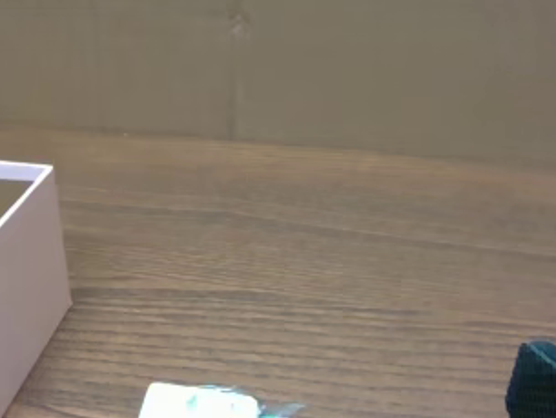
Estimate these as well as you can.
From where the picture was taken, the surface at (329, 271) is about 44.8cm away.
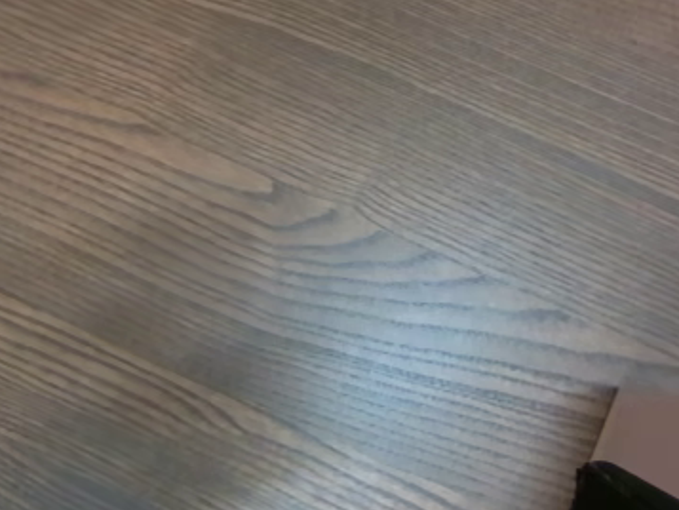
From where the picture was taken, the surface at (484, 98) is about 38.4cm away.
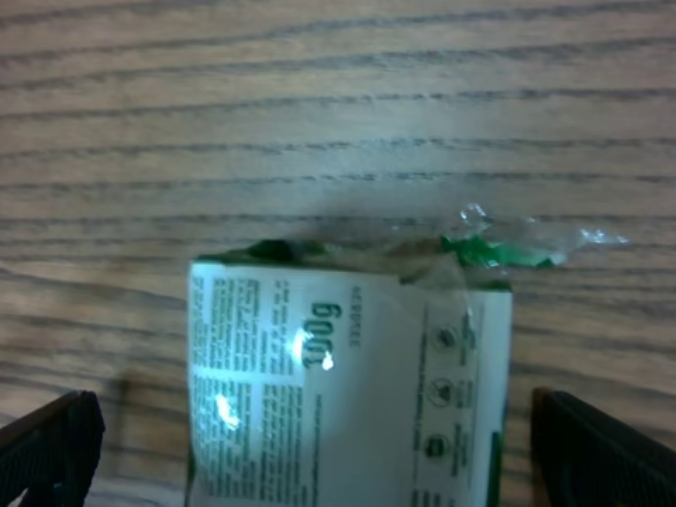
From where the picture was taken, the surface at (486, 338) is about 7.7cm away.
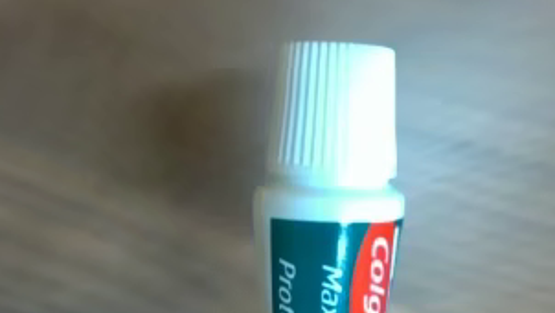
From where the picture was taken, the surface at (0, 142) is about 14.7cm away.
